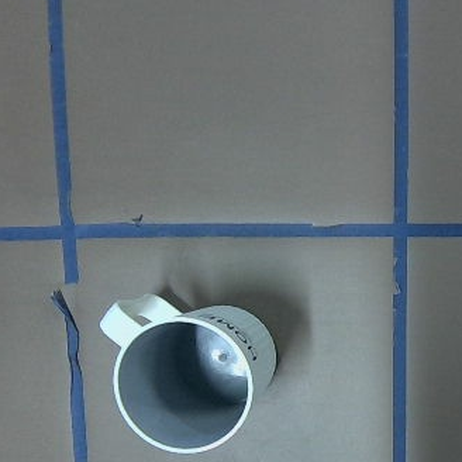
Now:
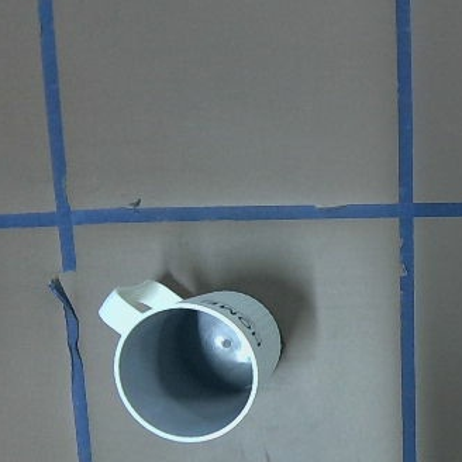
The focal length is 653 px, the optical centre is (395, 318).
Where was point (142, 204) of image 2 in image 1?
[144, 220]
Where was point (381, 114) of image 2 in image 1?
[377, 138]
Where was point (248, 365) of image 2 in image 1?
[244, 379]
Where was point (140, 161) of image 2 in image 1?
[143, 178]
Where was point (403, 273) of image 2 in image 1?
[396, 292]
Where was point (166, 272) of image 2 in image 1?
[166, 286]
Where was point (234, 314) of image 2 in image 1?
[231, 329]
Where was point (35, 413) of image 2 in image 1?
[33, 422]
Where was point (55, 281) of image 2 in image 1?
[57, 293]
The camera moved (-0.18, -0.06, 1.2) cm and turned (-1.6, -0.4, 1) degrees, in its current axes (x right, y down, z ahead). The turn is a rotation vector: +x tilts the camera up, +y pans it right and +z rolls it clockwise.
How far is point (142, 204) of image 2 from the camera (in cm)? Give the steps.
Match in image 1: (144, 220)
Lens distortion: small
With the camera's turn undone = (144, 220) rotated by (1.6, 0.4, -1) degrees = (146, 206)
Disparity in x = 146 − 142 = 4 px, too small to triangulate
Depth by eye ≈ 45.7 cm
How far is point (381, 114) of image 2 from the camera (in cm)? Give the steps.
Match in image 1: (377, 138)
Lens distortion: small
With the camera's turn undone = (377, 138) rotated by (1.6, 0.4, -1) degrees = (378, 119)
Disparity in y = 119 − 114 = 5 px, too small to triangulate
Depth by eye ≈ 44.8 cm
